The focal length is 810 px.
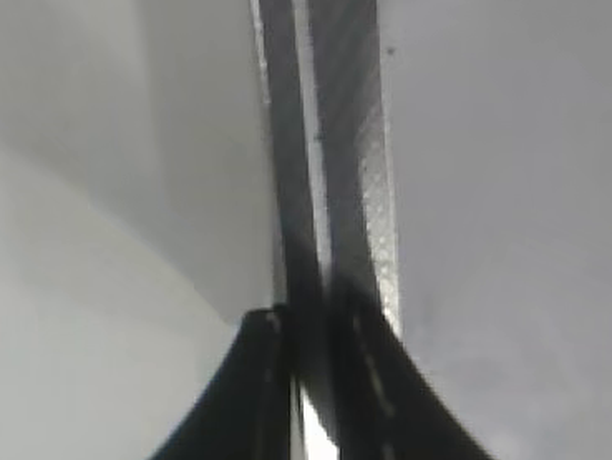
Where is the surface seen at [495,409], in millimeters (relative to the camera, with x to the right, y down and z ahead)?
(35, 32, 154)

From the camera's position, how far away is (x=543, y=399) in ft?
0.51

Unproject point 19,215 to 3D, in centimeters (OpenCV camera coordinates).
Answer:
(-4.6, -0.2, 13.1)

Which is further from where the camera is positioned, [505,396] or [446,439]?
[505,396]

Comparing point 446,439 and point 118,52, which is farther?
point 118,52

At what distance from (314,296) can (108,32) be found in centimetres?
5.3

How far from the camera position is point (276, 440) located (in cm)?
8.9

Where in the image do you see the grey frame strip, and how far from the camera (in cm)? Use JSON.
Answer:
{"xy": [334, 117], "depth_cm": 12.4}

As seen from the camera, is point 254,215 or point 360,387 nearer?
point 360,387

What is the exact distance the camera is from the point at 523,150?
0.426 ft

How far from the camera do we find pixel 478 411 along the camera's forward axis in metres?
0.15

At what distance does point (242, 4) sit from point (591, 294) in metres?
0.08

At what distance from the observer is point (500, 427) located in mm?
156

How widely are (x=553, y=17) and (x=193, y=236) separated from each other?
0.215 ft

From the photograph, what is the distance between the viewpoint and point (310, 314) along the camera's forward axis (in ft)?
0.45

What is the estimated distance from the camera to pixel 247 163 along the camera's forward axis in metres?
0.13

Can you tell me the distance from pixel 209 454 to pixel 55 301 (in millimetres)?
63

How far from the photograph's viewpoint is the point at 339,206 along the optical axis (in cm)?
13.0
